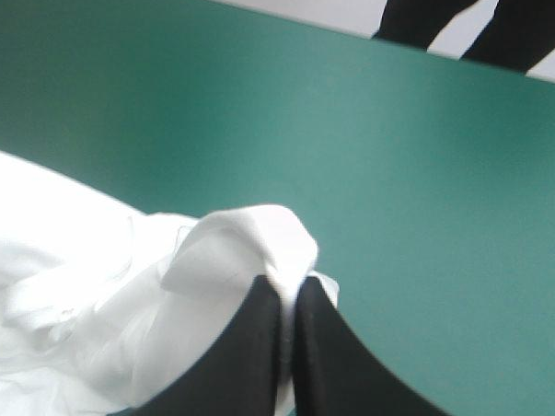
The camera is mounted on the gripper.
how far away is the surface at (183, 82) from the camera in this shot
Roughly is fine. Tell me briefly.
Somewhere near 56 cm.

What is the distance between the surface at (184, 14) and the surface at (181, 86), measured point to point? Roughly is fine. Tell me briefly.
Somewhere around 12 cm.

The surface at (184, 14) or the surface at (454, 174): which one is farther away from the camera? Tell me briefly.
The surface at (184, 14), by depth.

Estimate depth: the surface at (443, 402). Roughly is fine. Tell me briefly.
Roughly 42 cm.

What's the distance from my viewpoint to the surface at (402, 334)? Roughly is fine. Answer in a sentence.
Its depth is about 44 cm.

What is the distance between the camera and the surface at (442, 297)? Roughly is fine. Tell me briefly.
Estimated at 46 cm.

